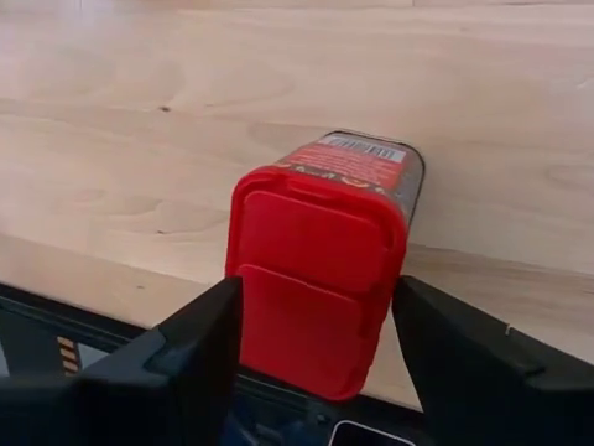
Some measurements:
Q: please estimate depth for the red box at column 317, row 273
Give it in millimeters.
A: 106 mm
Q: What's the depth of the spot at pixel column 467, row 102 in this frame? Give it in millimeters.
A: 155 mm
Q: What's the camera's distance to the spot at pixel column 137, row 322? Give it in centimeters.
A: 26.9 cm
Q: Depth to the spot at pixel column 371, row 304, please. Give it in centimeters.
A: 10.4 cm
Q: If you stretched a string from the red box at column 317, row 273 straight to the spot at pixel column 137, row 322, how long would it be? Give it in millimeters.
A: 205 mm
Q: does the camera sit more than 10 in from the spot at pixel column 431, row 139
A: No
